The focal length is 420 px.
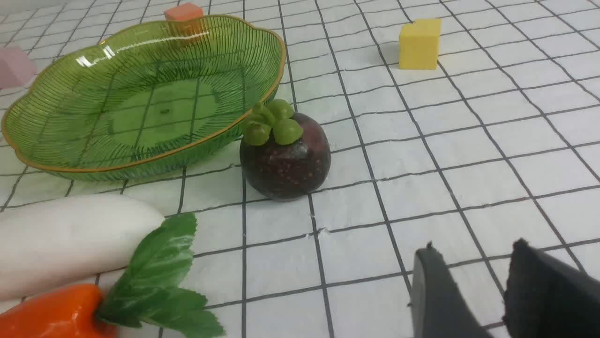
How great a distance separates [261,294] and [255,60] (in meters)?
0.266

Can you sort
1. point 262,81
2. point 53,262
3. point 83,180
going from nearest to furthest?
point 53,262, point 83,180, point 262,81

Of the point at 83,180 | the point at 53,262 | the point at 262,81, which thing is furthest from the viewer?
the point at 262,81

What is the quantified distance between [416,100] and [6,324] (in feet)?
1.108

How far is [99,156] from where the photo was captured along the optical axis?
1.257 ft

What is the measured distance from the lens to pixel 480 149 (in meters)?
0.330

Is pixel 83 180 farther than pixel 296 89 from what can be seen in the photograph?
No

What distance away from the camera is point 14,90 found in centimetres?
49.3

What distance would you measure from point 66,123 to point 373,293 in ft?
1.119

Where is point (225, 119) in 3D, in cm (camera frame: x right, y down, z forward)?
(-7.9, -5.4, 40.0)

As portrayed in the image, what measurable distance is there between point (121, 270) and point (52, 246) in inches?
1.76

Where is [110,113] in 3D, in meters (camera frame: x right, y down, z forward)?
(-0.201, -0.064, 0.434)

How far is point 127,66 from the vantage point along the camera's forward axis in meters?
0.462

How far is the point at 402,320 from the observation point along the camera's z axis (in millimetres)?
240

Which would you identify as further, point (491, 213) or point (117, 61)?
point (117, 61)

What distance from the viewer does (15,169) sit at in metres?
0.388

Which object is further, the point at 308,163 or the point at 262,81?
the point at 262,81

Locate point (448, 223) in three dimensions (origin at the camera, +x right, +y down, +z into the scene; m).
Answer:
(0.092, 0.031, 0.283)

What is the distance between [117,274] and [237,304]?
9.1 cm

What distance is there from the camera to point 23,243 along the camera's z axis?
0.264 metres

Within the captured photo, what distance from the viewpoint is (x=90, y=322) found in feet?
0.768

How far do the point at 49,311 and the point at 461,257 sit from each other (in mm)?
235

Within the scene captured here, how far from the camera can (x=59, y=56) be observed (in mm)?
567
